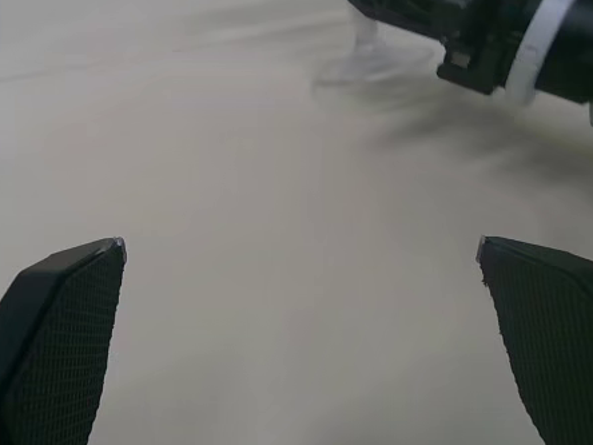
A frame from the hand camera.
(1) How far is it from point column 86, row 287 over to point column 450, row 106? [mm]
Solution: 291 mm or so.
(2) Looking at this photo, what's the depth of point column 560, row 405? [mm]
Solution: It's 81 mm away.
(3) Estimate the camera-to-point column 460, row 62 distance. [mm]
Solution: Looks like 254 mm.
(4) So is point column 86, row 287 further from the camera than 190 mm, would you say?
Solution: no
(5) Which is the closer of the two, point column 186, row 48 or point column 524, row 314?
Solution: It looks like point column 524, row 314 is nearer.
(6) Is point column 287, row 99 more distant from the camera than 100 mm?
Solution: yes
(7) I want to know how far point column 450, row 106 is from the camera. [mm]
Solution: That's 329 mm.
